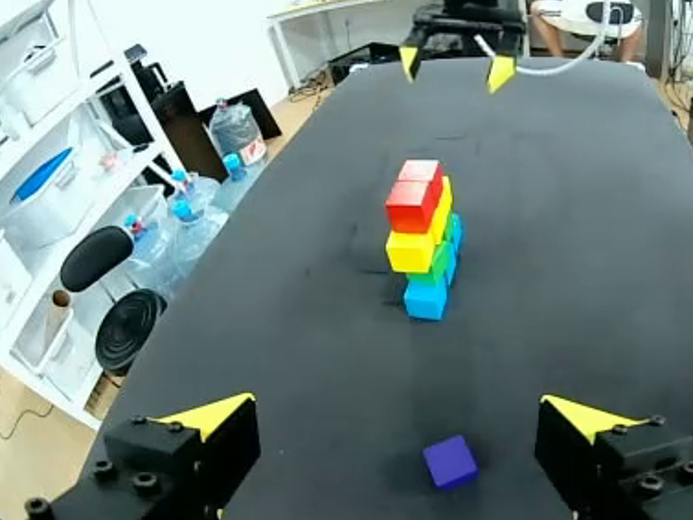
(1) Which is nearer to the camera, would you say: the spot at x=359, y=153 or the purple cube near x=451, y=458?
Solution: The purple cube near x=451, y=458, by the look of it.
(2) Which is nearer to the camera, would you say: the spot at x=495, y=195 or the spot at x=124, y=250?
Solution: The spot at x=495, y=195, by the look of it.
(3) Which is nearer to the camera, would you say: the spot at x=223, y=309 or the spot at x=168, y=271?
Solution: The spot at x=223, y=309, by the look of it.
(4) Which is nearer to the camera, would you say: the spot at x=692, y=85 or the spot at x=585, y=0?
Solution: The spot at x=585, y=0, by the look of it.
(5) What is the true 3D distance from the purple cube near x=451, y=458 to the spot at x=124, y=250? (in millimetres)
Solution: It's about 1200 mm.
